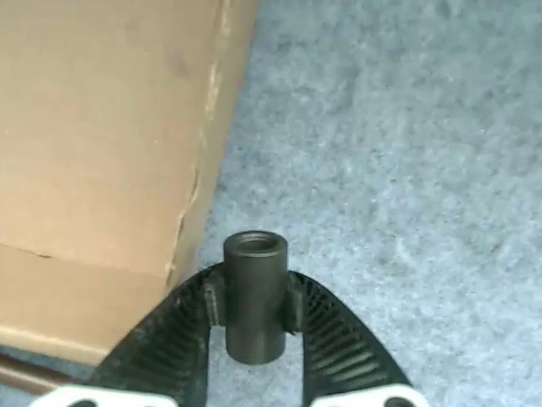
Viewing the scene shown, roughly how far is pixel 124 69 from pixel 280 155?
64 millimetres

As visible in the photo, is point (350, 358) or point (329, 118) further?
point (329, 118)

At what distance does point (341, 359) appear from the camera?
0.087 metres

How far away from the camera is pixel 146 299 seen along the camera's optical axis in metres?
0.136

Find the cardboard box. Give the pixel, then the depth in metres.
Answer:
[96, 125], 0.145 metres

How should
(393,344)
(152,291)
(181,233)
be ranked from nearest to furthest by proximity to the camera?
(181,233), (152,291), (393,344)

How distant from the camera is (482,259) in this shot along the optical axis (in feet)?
0.522

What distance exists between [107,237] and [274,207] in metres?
0.065

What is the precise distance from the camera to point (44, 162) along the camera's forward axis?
14.6 centimetres

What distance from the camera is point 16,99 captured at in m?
0.143

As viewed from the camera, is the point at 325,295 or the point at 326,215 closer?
the point at 325,295

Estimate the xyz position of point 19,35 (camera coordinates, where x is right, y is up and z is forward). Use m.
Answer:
(-0.089, 0.060, 0.140)

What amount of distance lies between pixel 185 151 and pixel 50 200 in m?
0.053

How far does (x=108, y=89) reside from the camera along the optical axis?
0.143 m

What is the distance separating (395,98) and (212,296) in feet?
0.326

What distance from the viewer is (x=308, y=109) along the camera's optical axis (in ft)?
0.487

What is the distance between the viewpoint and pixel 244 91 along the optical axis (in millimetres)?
147

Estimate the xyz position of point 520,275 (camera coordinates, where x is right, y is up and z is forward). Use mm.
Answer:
(104, -30, 161)
